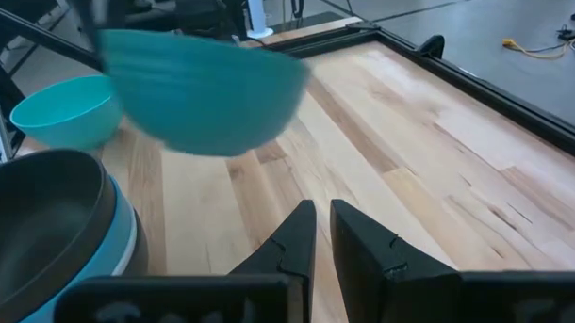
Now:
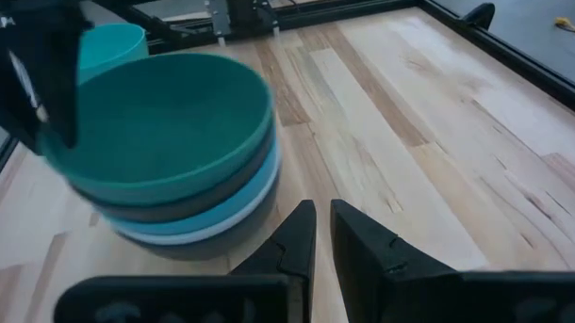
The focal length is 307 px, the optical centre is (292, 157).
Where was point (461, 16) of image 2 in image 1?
[416, 47]
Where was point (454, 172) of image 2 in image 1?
[425, 193]
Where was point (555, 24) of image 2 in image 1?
[503, 45]
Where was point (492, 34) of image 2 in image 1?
[445, 61]
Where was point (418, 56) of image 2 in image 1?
[381, 87]
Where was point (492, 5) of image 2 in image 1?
[441, 36]
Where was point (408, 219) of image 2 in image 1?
hidden
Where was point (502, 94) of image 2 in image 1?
[460, 116]
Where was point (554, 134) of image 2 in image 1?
[509, 149]
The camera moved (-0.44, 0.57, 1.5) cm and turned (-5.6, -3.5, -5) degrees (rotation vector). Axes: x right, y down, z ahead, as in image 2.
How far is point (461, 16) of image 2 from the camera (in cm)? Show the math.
Same point in image 1: (416, 47)
Lens distortion: small
Corrected for the turn = (416, 47) rotated by (5.6, 3.5, 5) degrees = (455, 21)
Parallax in x = 455 − 461 = -6 px, too small to triangulate
Depth by eye ≈ 55.2 cm
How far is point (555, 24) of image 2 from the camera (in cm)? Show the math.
Same point in image 1: (503, 45)
Lens distortion: small
Corrected for the turn = (503, 45) rotated by (5.6, 3.5, 5) degrees = (553, 25)
Parallax in x = 553 − 555 = -2 px, too small to triangulate
Depth by eye ≈ 242.0 cm
